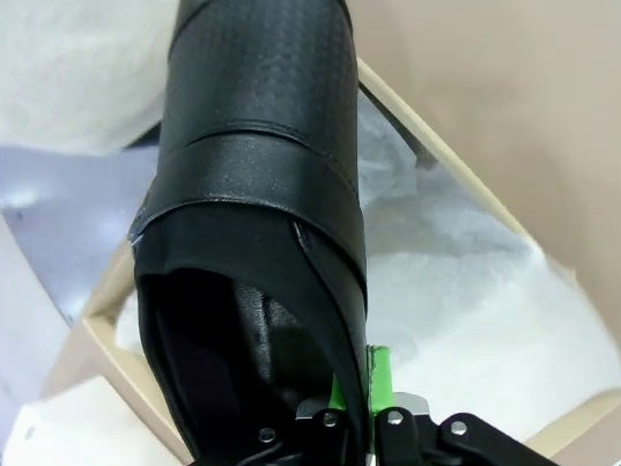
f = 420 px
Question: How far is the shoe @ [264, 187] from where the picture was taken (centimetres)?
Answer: about 9.9 cm

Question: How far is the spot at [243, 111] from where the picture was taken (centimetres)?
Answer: about 11.1 cm

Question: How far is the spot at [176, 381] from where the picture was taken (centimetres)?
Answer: about 12.4 cm

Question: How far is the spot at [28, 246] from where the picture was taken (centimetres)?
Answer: about 194.1 cm

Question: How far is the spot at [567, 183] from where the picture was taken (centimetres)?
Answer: about 32.8 cm

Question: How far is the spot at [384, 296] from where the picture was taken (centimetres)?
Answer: about 27.4 cm

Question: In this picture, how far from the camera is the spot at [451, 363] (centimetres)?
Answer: about 27.4 cm

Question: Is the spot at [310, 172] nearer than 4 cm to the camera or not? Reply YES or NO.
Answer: NO

